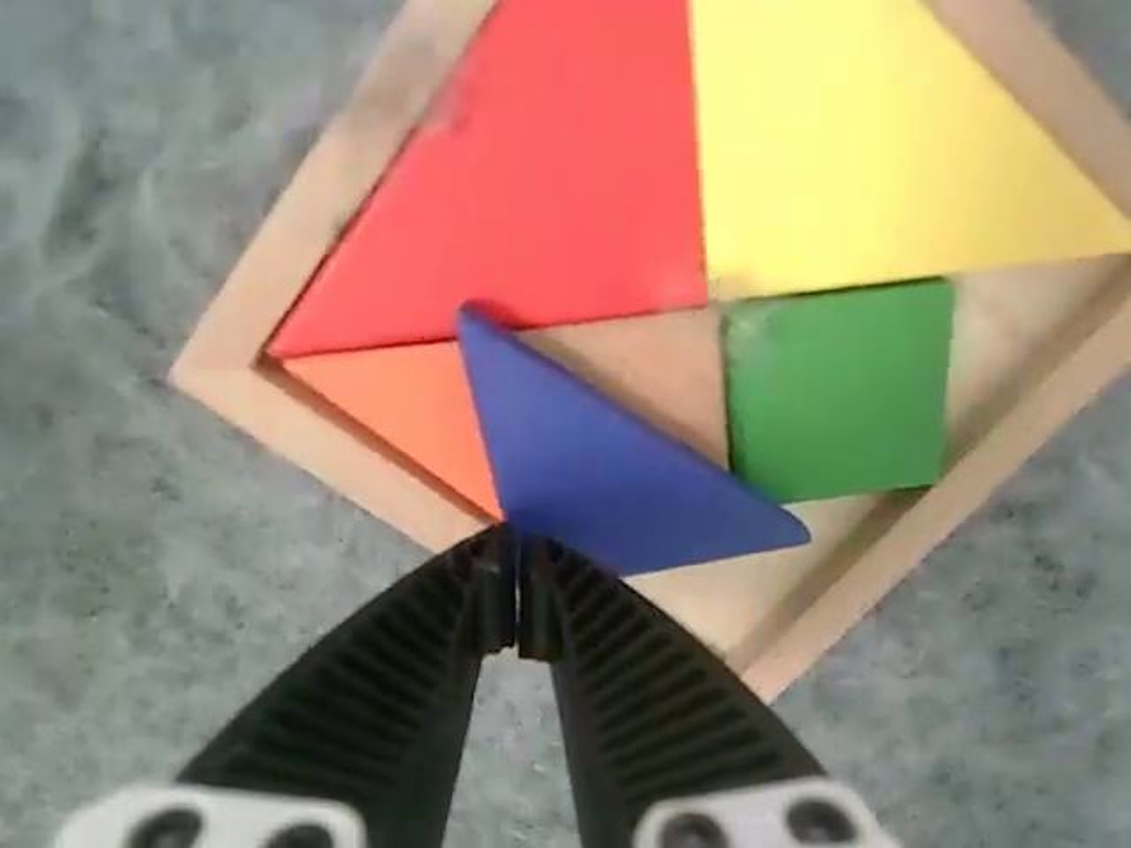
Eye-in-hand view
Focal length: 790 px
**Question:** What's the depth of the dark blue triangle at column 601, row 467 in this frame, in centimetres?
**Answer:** approximately 12.9cm

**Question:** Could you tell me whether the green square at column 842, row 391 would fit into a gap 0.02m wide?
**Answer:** no

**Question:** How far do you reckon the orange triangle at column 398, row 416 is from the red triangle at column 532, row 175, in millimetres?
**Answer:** approximately 44mm

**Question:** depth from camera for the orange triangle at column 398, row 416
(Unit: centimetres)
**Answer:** approximately 13.0cm

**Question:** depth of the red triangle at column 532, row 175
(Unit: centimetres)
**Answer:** approximately 11.7cm

